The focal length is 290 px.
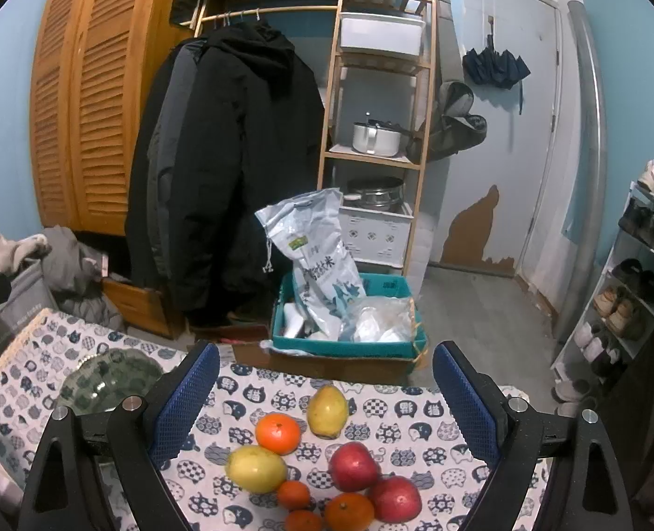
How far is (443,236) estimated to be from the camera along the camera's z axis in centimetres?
165.4

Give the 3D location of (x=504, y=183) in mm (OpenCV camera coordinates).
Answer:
(1057, -489, 1439)

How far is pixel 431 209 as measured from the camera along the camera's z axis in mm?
1105

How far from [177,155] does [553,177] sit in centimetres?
189.7

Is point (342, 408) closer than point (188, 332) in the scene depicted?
Yes

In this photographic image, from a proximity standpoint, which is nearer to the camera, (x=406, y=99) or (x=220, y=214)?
(x=220, y=214)

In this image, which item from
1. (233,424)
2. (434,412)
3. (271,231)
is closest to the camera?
(233,424)

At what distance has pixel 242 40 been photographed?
53.3 cm

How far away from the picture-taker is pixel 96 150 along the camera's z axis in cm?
65.0

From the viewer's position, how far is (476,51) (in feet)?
3.443

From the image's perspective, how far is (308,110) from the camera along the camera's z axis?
2.716 feet

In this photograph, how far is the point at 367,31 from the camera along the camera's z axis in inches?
22.16

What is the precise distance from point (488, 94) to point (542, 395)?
5.010ft

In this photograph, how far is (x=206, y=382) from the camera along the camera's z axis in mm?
96

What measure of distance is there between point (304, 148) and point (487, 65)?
1.145m

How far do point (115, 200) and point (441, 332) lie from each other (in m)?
1.385

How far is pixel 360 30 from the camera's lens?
1.855 feet

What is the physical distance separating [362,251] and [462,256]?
1.133 m

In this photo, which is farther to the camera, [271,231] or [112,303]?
[112,303]

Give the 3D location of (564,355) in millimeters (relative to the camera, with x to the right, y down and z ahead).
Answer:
(1058, 400, 912)

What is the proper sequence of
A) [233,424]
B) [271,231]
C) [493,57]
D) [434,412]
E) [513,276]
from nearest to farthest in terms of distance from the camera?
[233,424] → [434,412] → [271,231] → [493,57] → [513,276]

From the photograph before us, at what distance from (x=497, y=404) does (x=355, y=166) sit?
1048 millimetres

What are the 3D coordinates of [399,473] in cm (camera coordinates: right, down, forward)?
(10.9, 31.4, 34.2)
